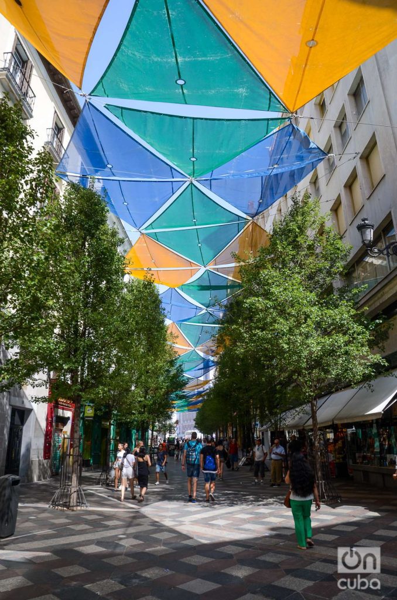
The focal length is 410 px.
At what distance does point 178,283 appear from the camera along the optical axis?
26.6 m

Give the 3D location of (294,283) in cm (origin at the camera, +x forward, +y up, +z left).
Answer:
(1278, 50, -297)

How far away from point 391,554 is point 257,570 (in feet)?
7.28

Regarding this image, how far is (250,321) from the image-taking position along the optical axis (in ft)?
52.9

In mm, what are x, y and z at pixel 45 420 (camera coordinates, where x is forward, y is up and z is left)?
(19703, -5760, 7302)

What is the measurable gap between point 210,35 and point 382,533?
11114 mm

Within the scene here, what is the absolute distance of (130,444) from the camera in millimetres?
44250

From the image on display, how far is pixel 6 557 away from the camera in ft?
20.0

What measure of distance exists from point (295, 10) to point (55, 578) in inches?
435

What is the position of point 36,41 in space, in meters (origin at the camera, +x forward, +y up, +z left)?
(9.95, 6.23, 3.91)

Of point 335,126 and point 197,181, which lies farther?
point 335,126

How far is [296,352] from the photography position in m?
11.5

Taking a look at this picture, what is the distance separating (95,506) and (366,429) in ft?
34.9

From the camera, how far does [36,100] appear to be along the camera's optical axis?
1775 centimetres

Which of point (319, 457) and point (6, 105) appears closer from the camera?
point (6, 105)

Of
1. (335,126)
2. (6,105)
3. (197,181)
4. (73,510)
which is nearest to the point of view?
(6,105)

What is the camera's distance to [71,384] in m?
12.1

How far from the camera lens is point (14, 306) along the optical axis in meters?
8.88

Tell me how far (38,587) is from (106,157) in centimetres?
1340

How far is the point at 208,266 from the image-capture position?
79.0 feet

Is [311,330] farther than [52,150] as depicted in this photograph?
No

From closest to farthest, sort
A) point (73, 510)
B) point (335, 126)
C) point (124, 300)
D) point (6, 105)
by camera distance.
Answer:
point (6, 105) → point (73, 510) → point (124, 300) → point (335, 126)

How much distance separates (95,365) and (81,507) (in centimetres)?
384
